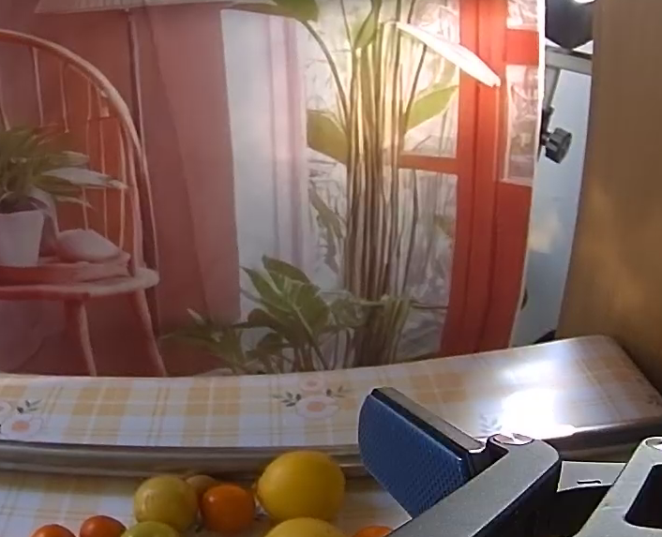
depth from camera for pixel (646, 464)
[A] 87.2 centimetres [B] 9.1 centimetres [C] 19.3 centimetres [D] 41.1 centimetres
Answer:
B
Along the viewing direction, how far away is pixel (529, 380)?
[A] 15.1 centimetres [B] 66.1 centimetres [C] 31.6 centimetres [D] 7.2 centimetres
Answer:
B
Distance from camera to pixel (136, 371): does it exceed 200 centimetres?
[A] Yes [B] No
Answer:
B
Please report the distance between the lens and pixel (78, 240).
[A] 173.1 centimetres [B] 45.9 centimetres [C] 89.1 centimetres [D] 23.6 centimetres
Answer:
C
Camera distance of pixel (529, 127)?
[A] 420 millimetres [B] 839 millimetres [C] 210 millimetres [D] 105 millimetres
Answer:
B
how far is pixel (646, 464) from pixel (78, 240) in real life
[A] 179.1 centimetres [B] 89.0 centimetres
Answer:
B
